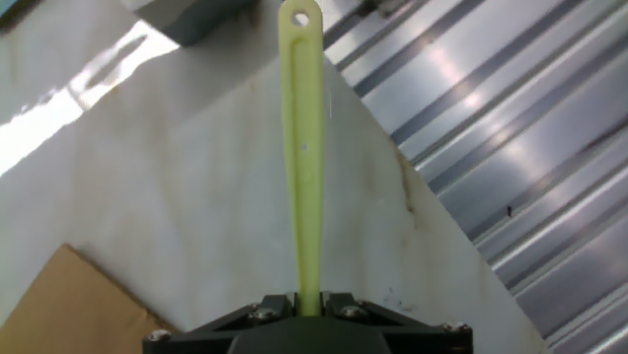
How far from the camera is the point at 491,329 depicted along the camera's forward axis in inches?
11.40

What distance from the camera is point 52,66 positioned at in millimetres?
312

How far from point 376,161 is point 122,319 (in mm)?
195

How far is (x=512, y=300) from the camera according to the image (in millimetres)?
289

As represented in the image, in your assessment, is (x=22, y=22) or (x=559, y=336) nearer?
(x=559, y=336)

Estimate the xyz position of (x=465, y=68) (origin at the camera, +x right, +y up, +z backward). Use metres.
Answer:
(0.096, 0.069, -0.290)

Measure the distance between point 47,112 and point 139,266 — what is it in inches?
4.80

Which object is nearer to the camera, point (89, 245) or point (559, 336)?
point (559, 336)

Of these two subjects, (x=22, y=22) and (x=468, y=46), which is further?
(x=22, y=22)

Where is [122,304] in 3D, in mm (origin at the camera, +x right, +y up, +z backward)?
(-125, -83, -301)

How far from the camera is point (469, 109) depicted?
0.953 ft

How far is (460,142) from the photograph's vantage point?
29.1 cm

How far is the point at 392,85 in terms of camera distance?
0.965 ft

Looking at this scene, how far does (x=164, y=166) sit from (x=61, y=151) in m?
0.072

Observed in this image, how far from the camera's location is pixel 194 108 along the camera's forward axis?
30.4 cm

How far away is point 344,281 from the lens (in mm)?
297

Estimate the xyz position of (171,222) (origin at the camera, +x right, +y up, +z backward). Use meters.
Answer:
(-0.095, -0.030, -0.306)

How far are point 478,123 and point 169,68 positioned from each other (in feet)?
0.670

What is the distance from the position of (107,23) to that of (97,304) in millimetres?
186

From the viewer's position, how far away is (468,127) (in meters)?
0.291

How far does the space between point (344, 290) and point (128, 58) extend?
210mm
